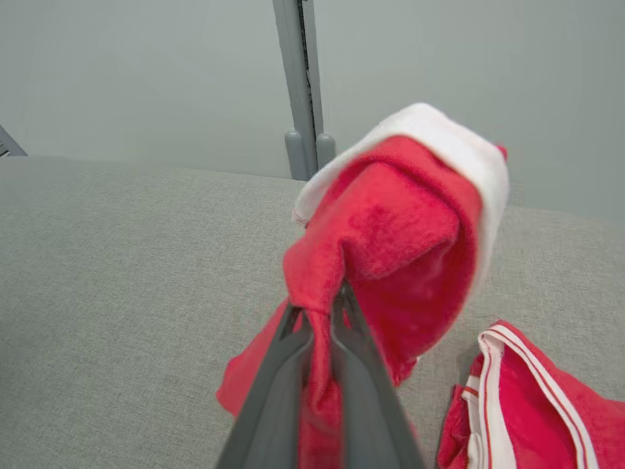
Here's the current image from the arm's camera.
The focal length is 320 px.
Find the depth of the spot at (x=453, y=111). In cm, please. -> About 57.5 cm
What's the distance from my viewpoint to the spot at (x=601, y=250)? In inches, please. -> About 11.8 in
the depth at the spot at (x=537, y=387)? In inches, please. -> About 7.5 in
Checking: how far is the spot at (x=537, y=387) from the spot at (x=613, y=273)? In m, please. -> About 0.169 m
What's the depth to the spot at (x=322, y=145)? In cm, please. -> About 70.0 cm
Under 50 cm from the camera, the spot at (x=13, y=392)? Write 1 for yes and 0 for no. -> 1
